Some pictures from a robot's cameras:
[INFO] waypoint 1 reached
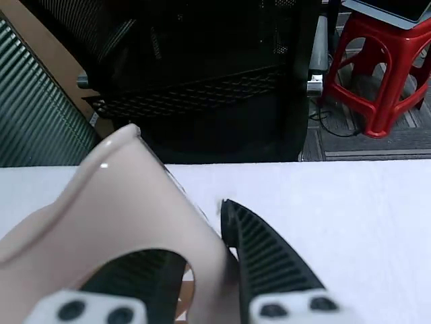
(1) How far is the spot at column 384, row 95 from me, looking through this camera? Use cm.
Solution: 116.9 cm
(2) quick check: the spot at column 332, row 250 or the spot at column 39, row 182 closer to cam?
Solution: The spot at column 332, row 250
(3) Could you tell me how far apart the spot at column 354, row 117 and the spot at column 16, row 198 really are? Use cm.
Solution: 138.8 cm
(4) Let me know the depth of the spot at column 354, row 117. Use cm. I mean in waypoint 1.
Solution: 141.3 cm
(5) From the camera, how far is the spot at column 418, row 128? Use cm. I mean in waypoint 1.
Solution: 134.6 cm
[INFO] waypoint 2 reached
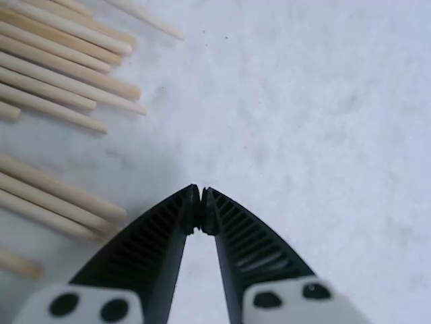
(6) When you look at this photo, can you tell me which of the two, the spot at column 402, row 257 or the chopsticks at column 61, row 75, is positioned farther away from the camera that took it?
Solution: The spot at column 402, row 257
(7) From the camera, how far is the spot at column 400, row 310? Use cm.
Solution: 19.0 cm
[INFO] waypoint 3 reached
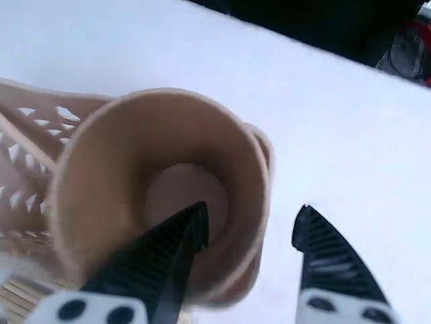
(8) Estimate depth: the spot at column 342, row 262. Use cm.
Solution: 9.4 cm
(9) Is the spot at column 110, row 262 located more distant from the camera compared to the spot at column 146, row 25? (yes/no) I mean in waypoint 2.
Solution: No
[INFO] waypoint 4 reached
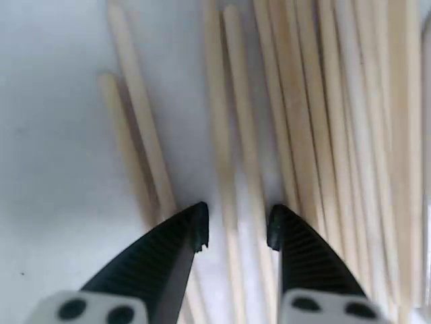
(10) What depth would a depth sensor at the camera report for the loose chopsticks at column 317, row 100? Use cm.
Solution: 12.8 cm
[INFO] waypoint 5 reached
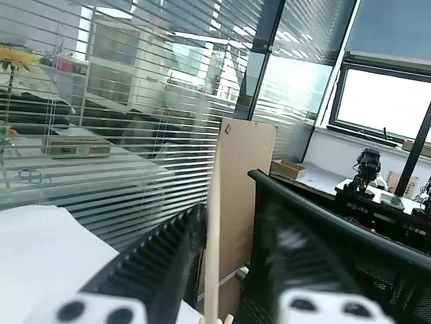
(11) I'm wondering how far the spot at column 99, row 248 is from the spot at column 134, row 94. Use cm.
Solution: 41.0 cm
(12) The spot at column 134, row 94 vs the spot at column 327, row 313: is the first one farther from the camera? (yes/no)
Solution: Yes
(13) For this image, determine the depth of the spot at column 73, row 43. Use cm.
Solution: 62.5 cm
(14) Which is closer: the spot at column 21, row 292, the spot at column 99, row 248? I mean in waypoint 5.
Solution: The spot at column 21, row 292
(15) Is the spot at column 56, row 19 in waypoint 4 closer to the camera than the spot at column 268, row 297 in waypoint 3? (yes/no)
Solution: Yes
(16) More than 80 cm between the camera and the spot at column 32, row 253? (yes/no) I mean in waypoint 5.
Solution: No
